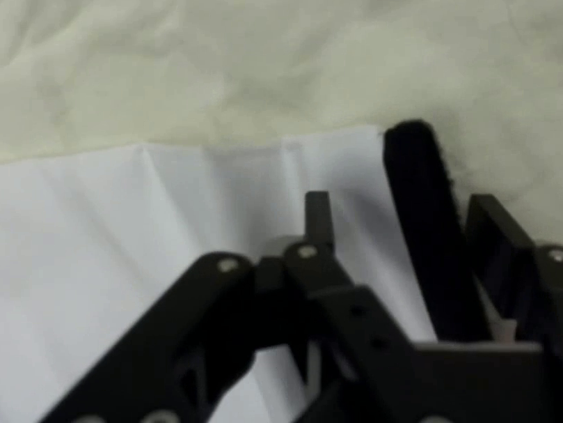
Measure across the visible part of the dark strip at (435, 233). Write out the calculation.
Physical size ≈ 1.7 cm
Edges: (406, 242), (461, 226)
Size in the image = √((461 - 406)² + (242 - 226)²) = 57 px
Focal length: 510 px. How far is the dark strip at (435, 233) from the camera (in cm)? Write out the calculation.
Depth = focal length × physical size / size in the image = 510 × 1.7 / 57 = 15.2 cm
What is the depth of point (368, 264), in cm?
17.4
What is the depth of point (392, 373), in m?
0.077
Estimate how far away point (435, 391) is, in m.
0.073
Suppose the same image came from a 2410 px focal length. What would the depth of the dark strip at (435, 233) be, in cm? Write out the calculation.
Depth = focal length × physical size / size in the image = 2410 × 1.7 / 57 = 71.9 cm
